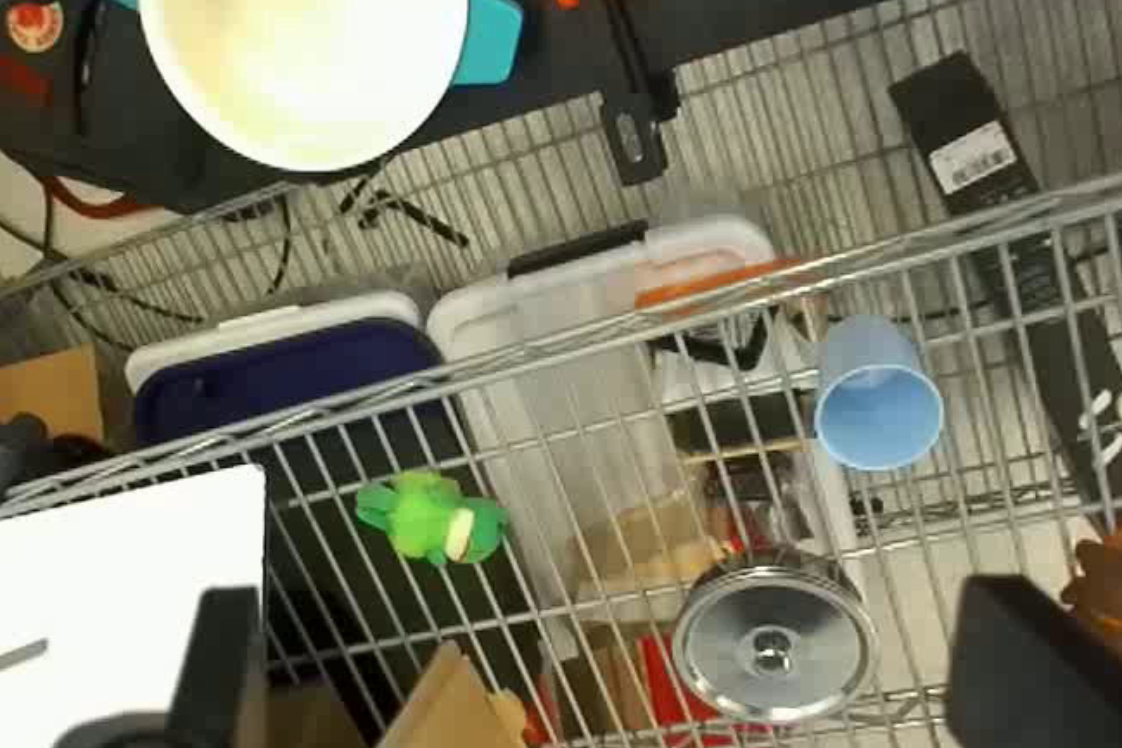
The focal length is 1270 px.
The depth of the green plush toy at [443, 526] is 65.7 centimeters.
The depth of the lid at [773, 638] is 64.8 centimeters.
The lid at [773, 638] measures 10.1 centimeters across.
